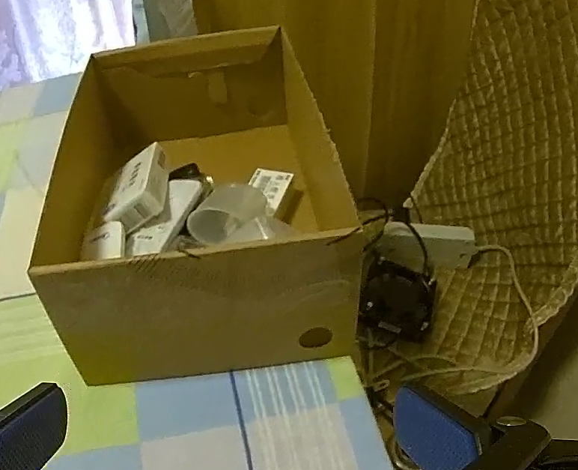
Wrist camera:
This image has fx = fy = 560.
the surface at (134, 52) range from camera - 55.9 cm
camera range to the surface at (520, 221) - 77.7 cm
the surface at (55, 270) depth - 31.9 cm
